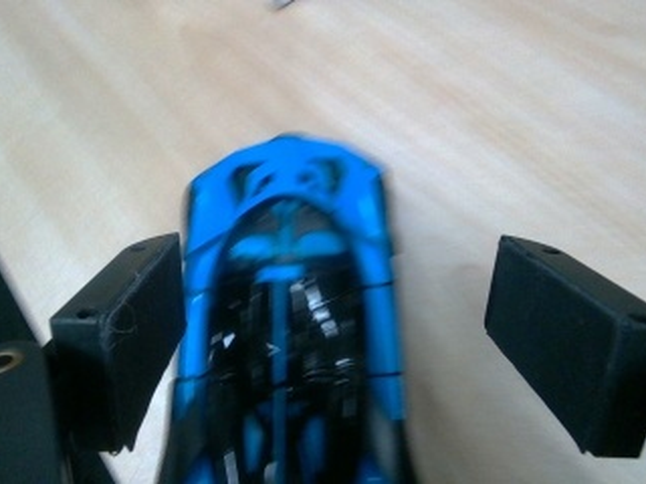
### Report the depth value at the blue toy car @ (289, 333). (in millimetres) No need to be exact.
102 millimetres

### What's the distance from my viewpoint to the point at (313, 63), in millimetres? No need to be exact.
199 millimetres

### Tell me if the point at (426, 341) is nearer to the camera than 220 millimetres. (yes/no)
yes

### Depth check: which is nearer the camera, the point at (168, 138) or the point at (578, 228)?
the point at (578, 228)

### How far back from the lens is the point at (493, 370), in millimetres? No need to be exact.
138 millimetres

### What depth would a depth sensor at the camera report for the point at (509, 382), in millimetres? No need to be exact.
136 millimetres

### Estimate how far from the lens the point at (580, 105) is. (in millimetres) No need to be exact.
181 millimetres

